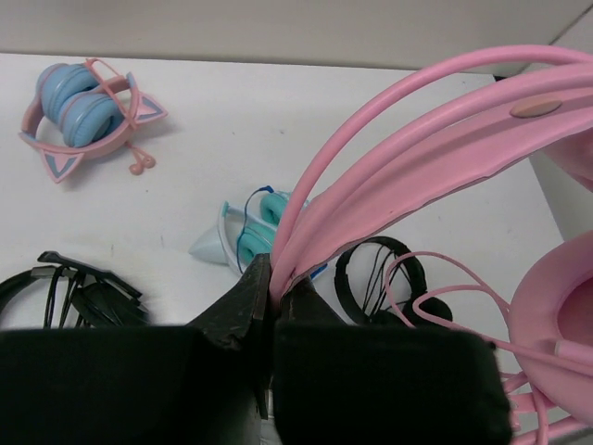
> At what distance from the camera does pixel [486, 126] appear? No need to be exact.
99 mm.
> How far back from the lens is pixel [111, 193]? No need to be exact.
508 mm.
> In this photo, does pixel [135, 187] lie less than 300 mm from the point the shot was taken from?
No.
